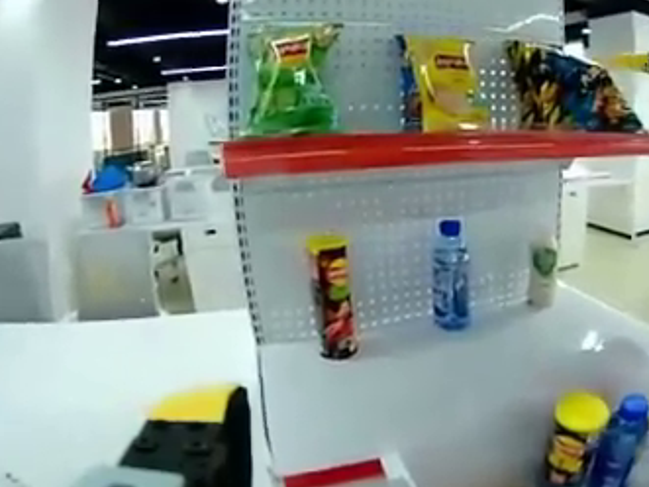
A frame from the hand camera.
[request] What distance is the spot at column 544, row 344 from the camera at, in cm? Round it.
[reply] approximately 65 cm
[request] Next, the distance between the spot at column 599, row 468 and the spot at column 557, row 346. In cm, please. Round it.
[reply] approximately 26 cm
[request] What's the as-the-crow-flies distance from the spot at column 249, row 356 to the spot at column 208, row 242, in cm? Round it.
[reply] approximately 170 cm
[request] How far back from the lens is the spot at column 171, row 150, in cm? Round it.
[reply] approximately 587 cm
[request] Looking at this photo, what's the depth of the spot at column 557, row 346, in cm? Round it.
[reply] approximately 63 cm
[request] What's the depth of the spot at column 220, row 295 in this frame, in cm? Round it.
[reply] approximately 272 cm
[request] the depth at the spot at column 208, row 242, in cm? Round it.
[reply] approximately 263 cm
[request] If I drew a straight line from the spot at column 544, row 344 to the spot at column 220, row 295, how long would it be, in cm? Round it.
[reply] approximately 235 cm
